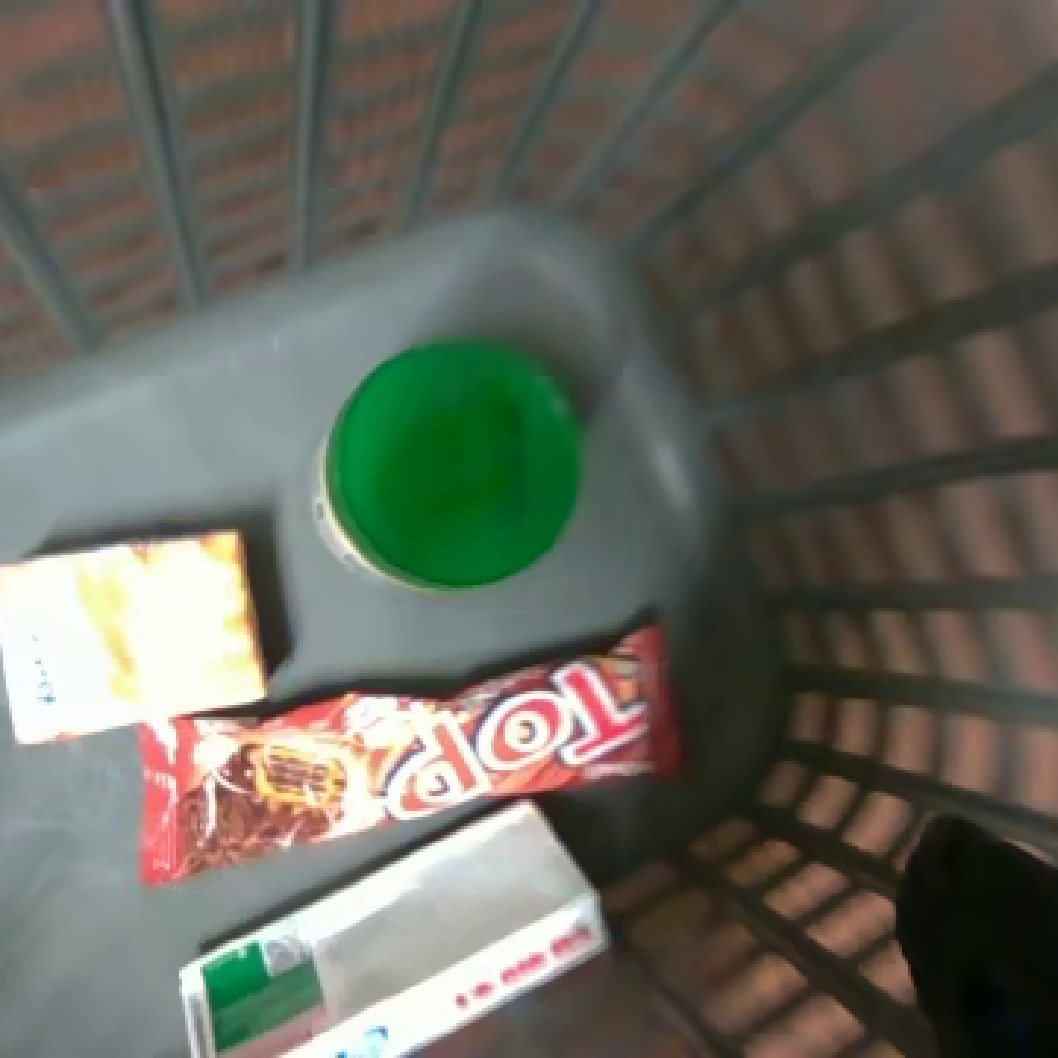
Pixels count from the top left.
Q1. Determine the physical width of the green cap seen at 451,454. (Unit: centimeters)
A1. 6.6 centimeters

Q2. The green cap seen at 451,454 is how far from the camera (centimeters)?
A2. 24.6 centimeters

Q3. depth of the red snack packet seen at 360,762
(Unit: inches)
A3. 12.1 inches

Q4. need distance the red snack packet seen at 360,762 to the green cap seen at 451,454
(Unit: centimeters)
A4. 11.6 centimeters

